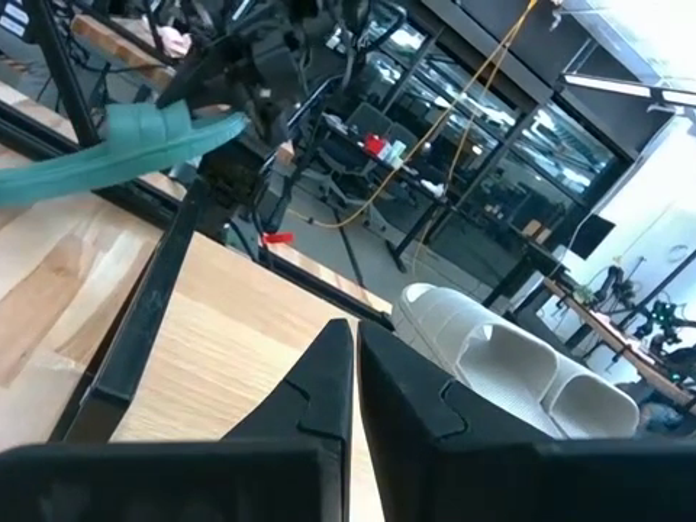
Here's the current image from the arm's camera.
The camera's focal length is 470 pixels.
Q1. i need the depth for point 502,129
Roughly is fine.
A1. Around 16ft

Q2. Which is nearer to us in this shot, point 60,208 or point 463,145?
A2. Point 60,208

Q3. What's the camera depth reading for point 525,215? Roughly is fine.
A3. Around 17ft

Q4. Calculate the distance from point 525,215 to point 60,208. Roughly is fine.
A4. Around 17ft

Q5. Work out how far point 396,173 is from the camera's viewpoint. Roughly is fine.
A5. Around 16ft

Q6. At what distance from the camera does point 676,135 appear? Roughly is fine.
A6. Around 15ft

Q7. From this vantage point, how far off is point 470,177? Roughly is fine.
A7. Around 16ft

